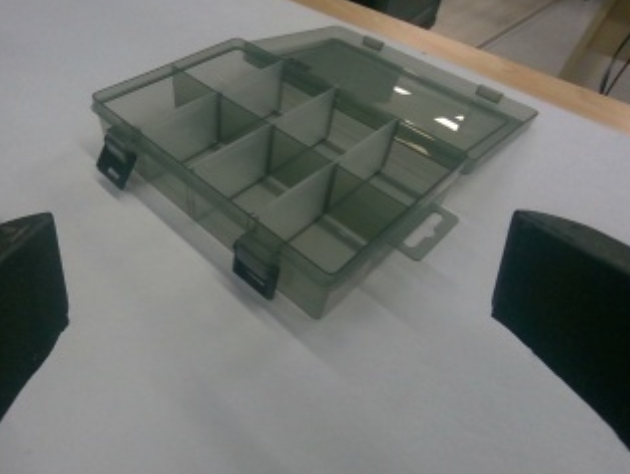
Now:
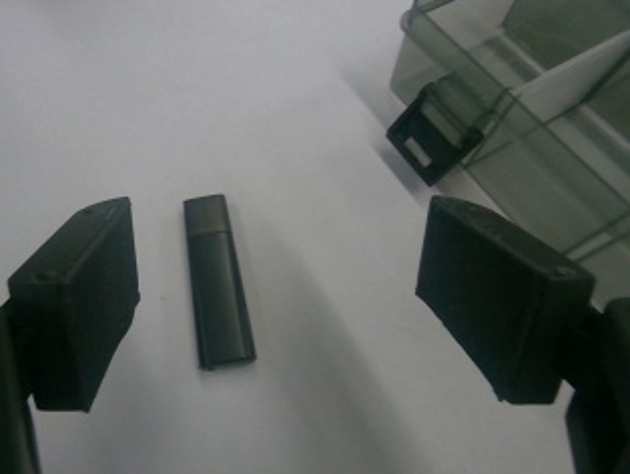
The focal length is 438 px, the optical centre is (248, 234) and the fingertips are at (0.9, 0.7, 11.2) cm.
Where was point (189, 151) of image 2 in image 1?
out of view
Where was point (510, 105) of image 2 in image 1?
[139, 136]
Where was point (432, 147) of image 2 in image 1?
[117, 168]
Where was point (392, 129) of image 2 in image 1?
[98, 164]
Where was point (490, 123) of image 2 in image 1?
[133, 146]
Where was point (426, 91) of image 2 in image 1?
[106, 138]
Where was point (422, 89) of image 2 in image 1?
[105, 137]
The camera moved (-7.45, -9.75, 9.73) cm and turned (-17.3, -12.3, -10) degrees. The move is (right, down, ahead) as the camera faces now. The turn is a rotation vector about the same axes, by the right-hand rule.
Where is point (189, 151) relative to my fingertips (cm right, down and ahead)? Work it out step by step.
In image 1: out of view, so can't triangulate
Depth by eye ≈ 17.8 cm
Right of the camera = (x − centre x) × depth / focal length = (189 − 248) × 17.8 / 438 = -2.4 cm
Down from the camera = (y − centre y) × depth / focal length = (151 − 234) × 17.8 / 438 = -3.4 cm
Offset = (right, down, depth) − fingertips = (-2.4, -3.4, 17.8) − (0.9, 0.7, 11.2) = (-3.3, -4.1, 6.6) cm
Between the fingers? no
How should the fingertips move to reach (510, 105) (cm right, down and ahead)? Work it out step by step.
In image 1: (139, 136)
Lens distortion: small
Without the rotation = (139, 136) rotated by (17.3, 12.3, 10) degrees = (261, -24)
Disparity in x = 261 − 510 = -249 px
Pixels from centre = 261 − 248 = 13 px
Depth = (focal length × move right − pixels from centre × move ahead) / disparity = (438 × (-7.45) − 13 × 9.73) / (-249) = (-3263.1 − 126.49) / (-249) = -3389.59 / (-249) = 13.6 cm
Right of the camera = (x − centre x) × depth / focal length = (510 − 248) × 13.6 / 438 = 8.1 cm
Down from the camera = (y − centre y) × depth / focal length = (105 − 234) × 13.6 / 438 = -4.0 cm
Offset = (right, down, depth) − fingertips = (8.1, -4.0, 13.6) − (0.9, 0.7, 11.2) = (7.2, -4.7, 2.4) cm
Between the fingers? no
